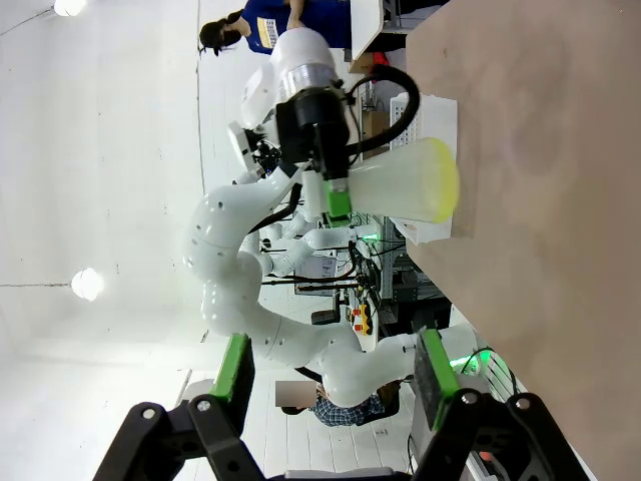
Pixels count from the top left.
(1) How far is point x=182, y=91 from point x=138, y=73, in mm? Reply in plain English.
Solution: The straight-line distance between point x=182, y=91 and point x=138, y=73 is 578 mm.
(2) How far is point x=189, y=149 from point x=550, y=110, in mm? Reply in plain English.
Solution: The straight-line distance between point x=189, y=149 and point x=550, y=110 is 3923 mm.
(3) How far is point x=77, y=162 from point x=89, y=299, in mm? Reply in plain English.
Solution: The straight-line distance between point x=77, y=162 and point x=89, y=299 is 1706 mm.
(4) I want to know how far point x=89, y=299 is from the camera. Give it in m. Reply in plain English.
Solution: Point x=89, y=299 is at a depth of 3.939 m.
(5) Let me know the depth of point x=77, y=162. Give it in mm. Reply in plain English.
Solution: The z-distance from the camera to point x=77, y=162 is 3487 mm.
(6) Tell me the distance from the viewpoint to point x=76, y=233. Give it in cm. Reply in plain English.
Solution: The camera is separated from point x=76, y=233 by 372.7 cm.
